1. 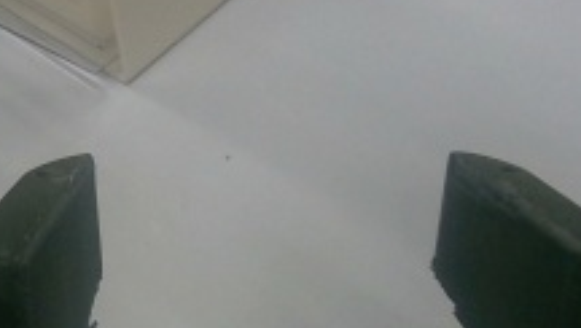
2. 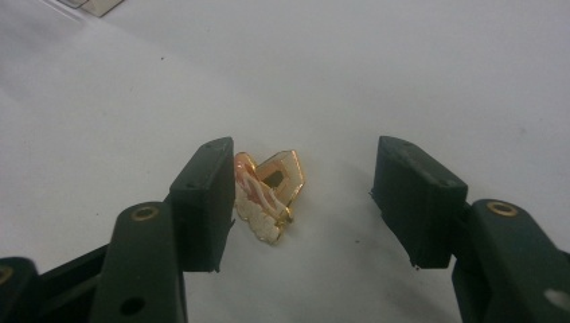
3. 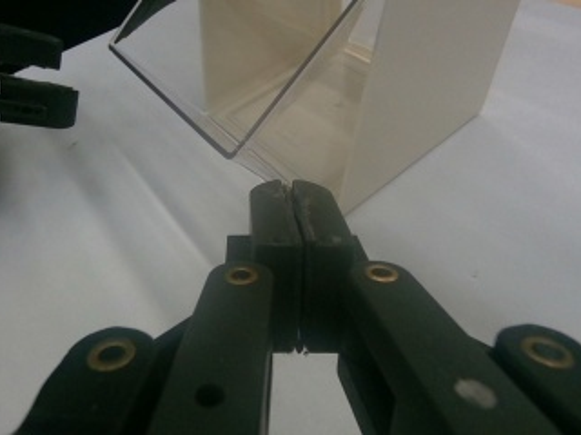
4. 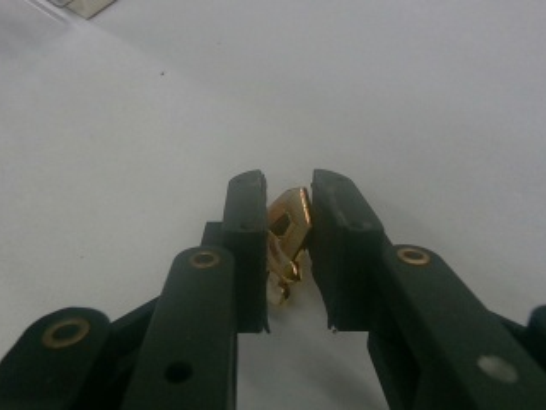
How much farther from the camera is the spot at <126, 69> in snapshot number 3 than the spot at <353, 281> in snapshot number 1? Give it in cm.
16.5
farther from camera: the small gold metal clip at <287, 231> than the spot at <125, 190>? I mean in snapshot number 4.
Nope.
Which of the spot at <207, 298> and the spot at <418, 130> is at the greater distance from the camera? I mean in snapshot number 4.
spot at <418, 130>
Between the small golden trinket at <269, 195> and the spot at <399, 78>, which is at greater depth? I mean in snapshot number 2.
spot at <399, 78>
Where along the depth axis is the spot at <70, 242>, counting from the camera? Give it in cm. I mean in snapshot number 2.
11.2
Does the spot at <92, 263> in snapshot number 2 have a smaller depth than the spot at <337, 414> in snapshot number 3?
Yep.
